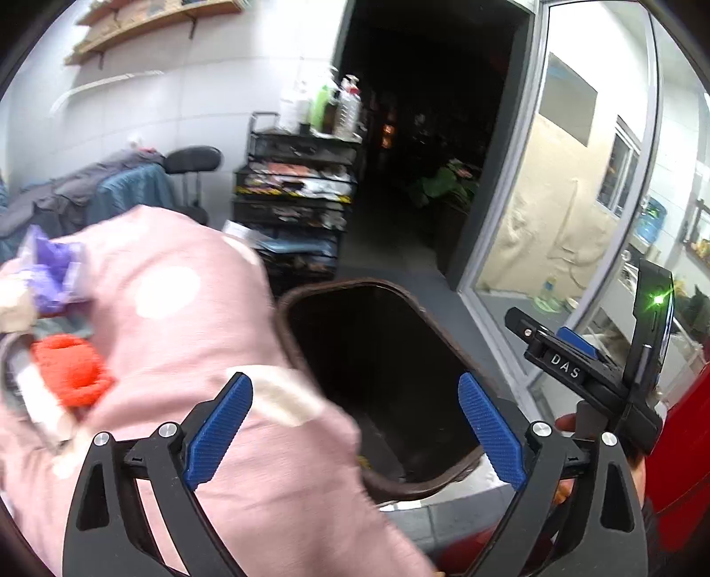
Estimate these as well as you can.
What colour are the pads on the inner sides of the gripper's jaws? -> The pads are blue.
Between the surface at (467, 348) and the surface at (526, 289), which is nearer the lens? -> surface at (467, 348)
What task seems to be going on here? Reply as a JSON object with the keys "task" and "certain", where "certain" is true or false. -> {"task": "using a hand-held gripper to move items between the covered surface and the open bin", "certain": false}
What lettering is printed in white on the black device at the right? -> The letters "DAS"
